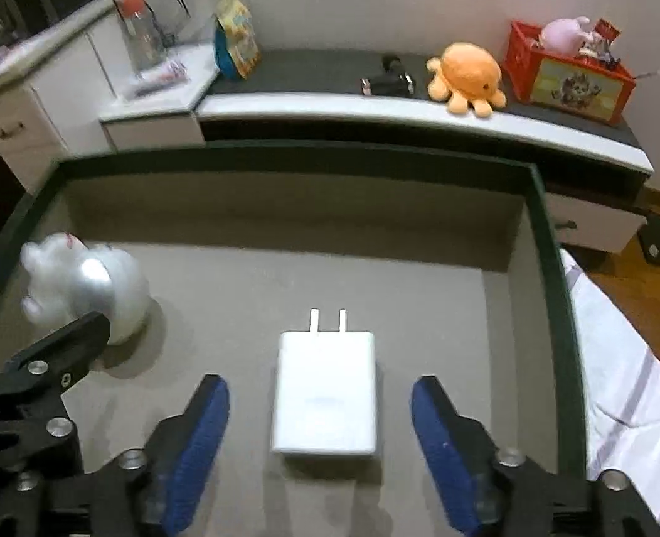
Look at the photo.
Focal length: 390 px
- Is the surface at 649,337 nearer the camera than the striped cloth at 634,404, or is it the reverse?
- The striped cloth at 634,404, by the look of it.
- For the log: distance between the striped cloth at 634,404 and the white charger plug at 325,395? Answer in cm.
- approx 16.0 cm
- What is the depth value of the box floor at 387,289? Answer in cm.
- Somewhere near 19.0 cm.
- How much is the distance from the surface at 276,196 to the red crate at 568,75? Answer in cm.
- About 91.1 cm, straight-line.
- how far away is the white charger plug at 325,395 from the camera in this shot
Answer in cm.
- 13.9 cm.
- How far away from the viewer does the surface at 471,30 sit? Answer in cm.
- The camera is 87.0 cm from the surface at 471,30.
- Taking depth into account, what's the distance between the low cabinet at 387,108 and the box floor at 387,289? Answer in cm.
- Estimated: 70.9 cm.
- Work out which of the surface at 313,292 and the red crate at 568,75 is closer to the camera.
- It's the surface at 313,292.
